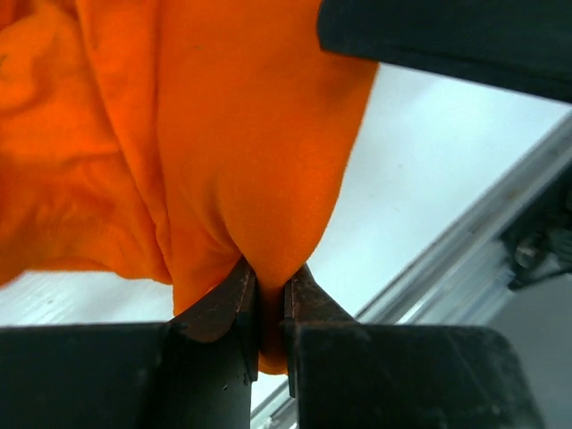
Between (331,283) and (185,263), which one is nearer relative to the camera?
(185,263)

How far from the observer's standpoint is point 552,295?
393 millimetres

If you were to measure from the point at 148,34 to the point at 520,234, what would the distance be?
352mm

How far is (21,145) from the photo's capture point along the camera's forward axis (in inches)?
5.89

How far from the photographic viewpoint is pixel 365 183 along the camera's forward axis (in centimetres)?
24.0

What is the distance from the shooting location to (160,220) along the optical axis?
0.510ft

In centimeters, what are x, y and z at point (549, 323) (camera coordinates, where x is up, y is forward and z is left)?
(-12.2, 40.6, -30.6)

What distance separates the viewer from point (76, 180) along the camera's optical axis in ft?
0.528

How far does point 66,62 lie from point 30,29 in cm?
1.7

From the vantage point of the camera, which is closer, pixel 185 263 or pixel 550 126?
pixel 185 263

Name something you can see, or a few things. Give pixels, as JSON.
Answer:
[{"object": "cloth", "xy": [259, 161]}]

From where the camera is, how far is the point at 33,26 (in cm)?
14.2

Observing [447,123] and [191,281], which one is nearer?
[191,281]

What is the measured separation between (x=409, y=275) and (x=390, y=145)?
0.111 metres

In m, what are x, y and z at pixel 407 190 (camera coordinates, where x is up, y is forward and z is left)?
(0.021, 0.259, -0.088)

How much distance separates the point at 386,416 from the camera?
0.029 metres

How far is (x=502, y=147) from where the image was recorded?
0.292 meters
